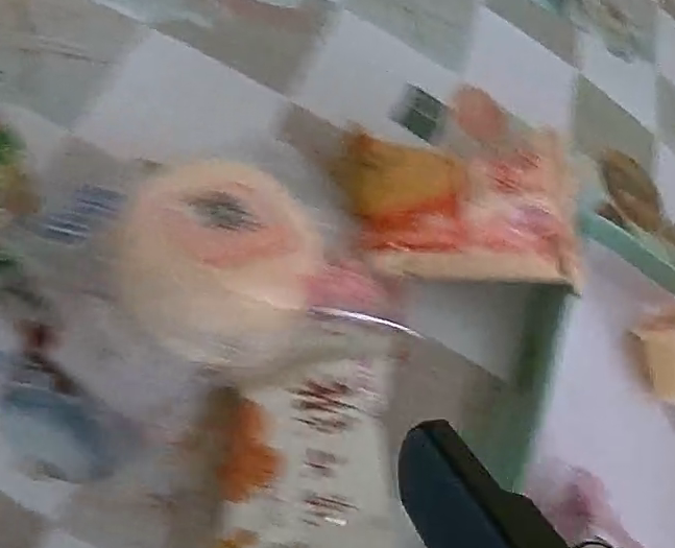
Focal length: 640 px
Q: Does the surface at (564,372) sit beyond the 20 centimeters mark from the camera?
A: yes
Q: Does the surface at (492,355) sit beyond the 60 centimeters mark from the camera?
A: no
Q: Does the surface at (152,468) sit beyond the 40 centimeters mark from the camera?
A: no
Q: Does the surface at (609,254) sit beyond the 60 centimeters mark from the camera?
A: no
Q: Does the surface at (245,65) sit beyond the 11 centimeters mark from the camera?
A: yes
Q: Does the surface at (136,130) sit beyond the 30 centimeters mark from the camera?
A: no
